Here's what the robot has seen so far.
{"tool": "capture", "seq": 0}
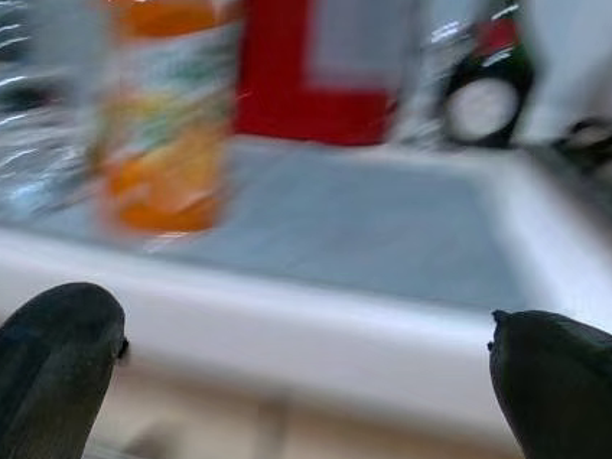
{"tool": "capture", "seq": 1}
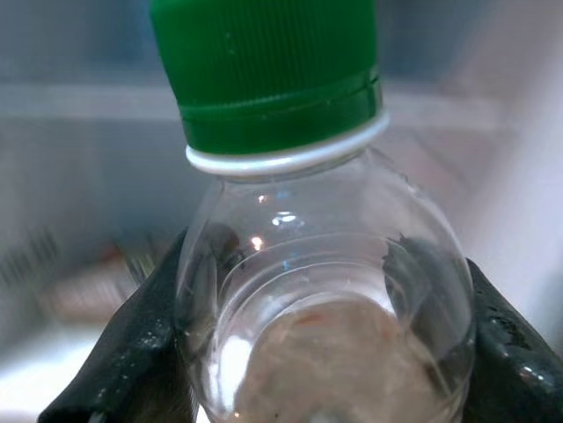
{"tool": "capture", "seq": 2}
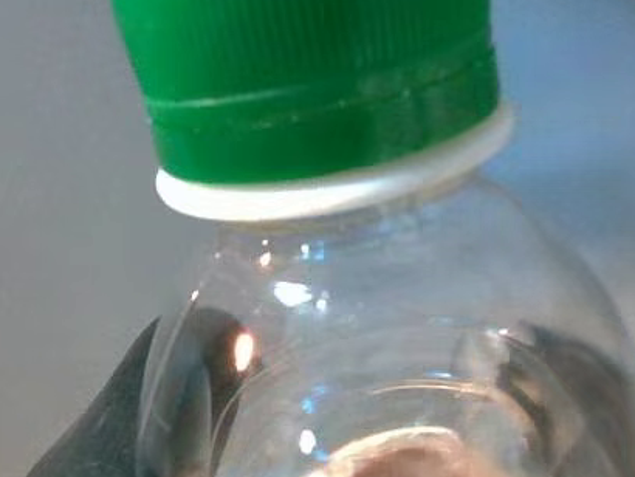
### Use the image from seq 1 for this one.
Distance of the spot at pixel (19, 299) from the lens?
about 28.8 centimetres

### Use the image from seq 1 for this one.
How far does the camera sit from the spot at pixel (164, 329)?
about 6.2 centimetres

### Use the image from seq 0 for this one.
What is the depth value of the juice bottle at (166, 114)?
about 25.5 centimetres

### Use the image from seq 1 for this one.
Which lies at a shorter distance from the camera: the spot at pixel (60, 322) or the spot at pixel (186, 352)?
the spot at pixel (186, 352)

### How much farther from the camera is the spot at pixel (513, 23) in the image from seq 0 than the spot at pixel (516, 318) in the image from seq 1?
51.0 centimetres

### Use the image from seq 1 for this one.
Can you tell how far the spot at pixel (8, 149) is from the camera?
about 28.1 centimetres

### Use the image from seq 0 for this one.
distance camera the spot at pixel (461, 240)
about 33.2 centimetres

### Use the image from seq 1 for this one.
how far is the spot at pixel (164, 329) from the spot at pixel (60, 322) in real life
about 26.5 centimetres

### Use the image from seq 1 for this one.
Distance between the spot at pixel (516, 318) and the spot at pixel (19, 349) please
about 31.9 centimetres

